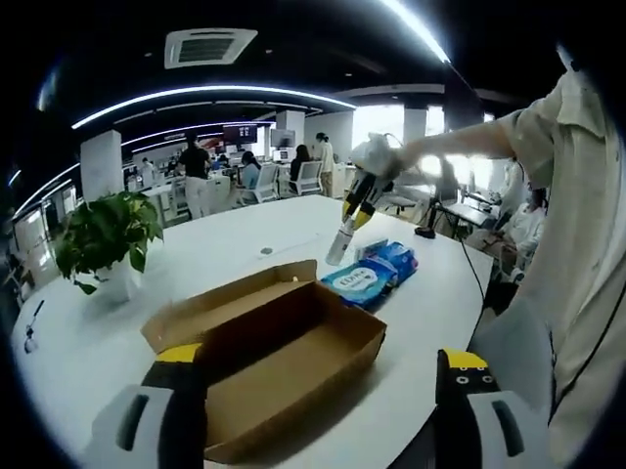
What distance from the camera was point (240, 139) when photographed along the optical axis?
8.904ft

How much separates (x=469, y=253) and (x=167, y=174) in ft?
19.471

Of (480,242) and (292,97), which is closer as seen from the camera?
(480,242)

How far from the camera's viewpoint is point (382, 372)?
287mm

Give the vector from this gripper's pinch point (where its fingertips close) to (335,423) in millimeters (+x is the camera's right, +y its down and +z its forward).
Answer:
(20, 179, 87)

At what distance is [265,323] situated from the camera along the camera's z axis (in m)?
0.310

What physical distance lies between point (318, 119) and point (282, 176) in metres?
3.559

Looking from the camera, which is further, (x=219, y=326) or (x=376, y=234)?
(x=376, y=234)

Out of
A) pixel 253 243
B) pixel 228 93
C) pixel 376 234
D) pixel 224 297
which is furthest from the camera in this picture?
pixel 228 93

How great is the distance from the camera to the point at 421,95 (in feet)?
10.002

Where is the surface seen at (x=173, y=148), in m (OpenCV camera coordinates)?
(-4.304, -3.103, 4.172)

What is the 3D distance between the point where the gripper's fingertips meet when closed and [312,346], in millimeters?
236

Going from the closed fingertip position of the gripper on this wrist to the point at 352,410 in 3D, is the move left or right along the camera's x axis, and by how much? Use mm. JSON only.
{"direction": "right", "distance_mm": 45}

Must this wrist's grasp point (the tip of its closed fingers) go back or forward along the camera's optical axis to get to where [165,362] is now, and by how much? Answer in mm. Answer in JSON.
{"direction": "back", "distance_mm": 55}

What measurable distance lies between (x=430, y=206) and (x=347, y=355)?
993 mm

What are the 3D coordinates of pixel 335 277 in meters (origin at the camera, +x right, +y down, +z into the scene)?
(0.030, 0.049, 0.467)

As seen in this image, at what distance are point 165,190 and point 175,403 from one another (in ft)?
11.123

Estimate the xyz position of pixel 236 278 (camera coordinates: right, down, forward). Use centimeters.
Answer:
(-22.7, 6.2, 50.5)

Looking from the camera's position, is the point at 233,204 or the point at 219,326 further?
the point at 233,204

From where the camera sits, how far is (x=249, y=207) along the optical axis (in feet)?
3.615

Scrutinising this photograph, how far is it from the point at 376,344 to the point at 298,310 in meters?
0.148

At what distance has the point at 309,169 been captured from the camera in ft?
9.959

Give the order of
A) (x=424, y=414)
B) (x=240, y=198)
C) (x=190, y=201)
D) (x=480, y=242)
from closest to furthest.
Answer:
(x=424, y=414), (x=480, y=242), (x=190, y=201), (x=240, y=198)

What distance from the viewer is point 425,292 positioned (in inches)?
18.65

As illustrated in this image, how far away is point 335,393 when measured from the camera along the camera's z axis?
24.2cm

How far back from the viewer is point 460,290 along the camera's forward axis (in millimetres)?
477

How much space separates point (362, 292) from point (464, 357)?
332 millimetres
